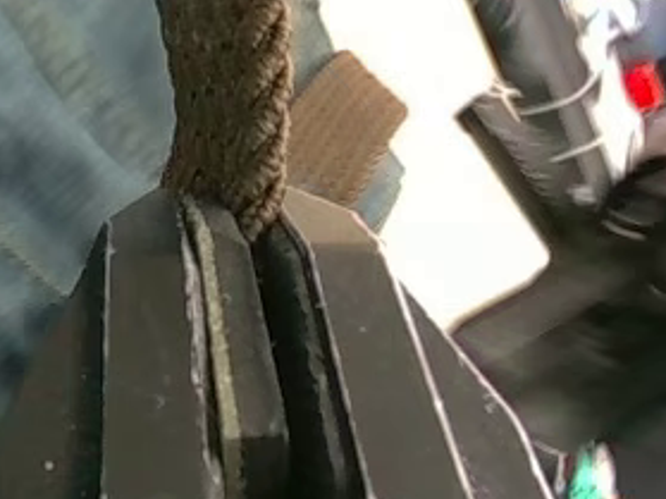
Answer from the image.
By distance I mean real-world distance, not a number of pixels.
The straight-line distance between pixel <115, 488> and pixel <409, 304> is 3 cm.
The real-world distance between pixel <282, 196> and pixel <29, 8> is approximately 16 cm.
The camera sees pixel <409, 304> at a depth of 7 cm.
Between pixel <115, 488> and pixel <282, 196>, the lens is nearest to pixel <115, 488>.
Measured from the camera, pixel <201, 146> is 8 cm away.
